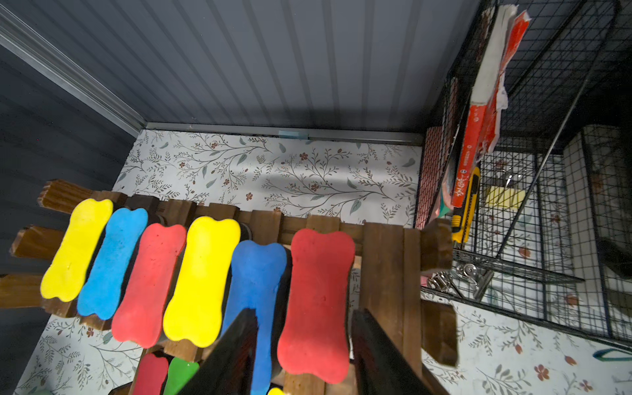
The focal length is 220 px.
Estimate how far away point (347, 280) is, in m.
0.122
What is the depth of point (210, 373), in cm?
6.1
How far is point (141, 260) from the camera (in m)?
0.155
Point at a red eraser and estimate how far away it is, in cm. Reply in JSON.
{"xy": [312, 350], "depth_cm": 11.3}
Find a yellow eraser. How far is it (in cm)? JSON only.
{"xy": [64, 277], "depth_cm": 16.3}
